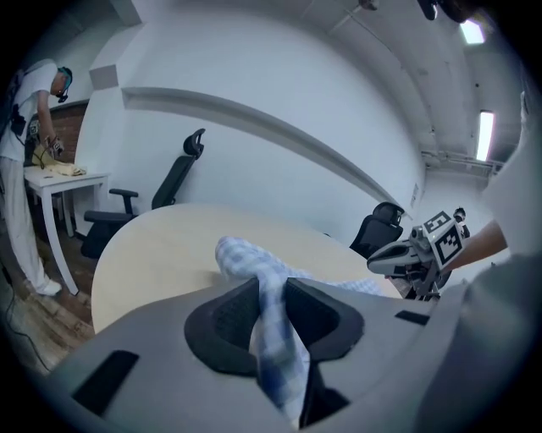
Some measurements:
Estimate the distance from the camera to the surface at (329, 247). Measure in centimetres.
60.0
What's the distance to the surface at (329, 179) from the camera position (centimetres)?
137.1
Which has the larger depth value, the surface at (274, 236) or the surface at (196, 244)?
surface at (274, 236)
